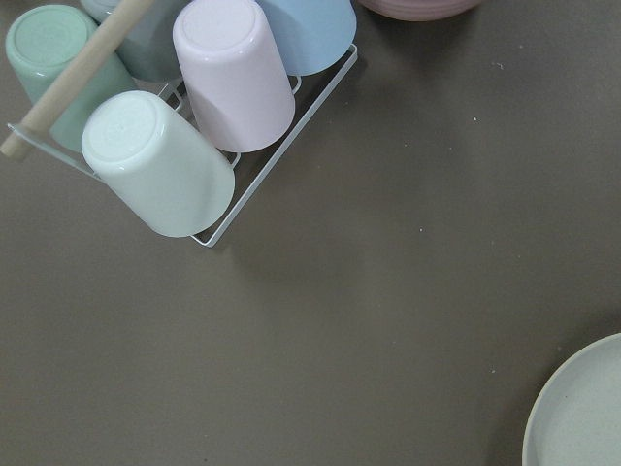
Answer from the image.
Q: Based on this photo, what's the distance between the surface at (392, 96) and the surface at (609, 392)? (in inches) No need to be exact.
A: 12
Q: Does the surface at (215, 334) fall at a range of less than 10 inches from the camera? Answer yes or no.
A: no
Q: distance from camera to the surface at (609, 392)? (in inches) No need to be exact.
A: 14
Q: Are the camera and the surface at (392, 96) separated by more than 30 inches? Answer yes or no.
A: no
